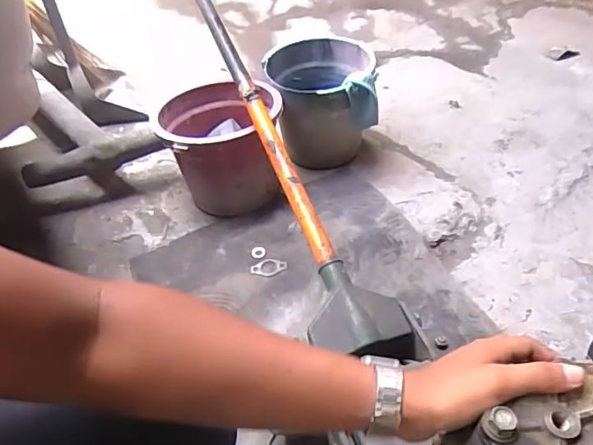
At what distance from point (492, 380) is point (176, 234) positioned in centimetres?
86.6

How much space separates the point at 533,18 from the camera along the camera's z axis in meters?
2.030

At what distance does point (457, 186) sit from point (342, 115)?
0.329m

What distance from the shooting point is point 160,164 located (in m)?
1.313

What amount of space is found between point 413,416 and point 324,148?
3.086 feet

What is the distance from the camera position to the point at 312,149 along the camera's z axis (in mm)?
1231

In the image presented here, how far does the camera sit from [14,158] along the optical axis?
138.2 cm

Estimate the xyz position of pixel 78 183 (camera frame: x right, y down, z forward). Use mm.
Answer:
(-522, -93, 1225)

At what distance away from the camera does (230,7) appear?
2013 millimetres

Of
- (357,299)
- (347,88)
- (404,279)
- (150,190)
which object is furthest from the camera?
(150,190)

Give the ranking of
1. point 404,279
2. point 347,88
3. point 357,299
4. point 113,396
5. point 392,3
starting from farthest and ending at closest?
point 392,3, point 347,88, point 404,279, point 357,299, point 113,396

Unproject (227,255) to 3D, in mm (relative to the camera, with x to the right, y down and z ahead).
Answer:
(-144, 70, 1039)

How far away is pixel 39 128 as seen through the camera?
1.322 metres

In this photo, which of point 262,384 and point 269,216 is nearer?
point 262,384

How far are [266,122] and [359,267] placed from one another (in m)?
0.339

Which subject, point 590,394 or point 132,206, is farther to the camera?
point 132,206

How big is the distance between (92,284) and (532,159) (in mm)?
1202

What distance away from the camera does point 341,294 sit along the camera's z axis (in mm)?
730

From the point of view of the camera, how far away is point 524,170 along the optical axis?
1.216 meters

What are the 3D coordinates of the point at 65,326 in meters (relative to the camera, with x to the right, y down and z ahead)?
(-0.142, 0.064, 0.308)

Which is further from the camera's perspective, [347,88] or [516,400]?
[347,88]

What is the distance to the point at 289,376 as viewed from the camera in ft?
1.116

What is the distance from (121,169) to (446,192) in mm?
798
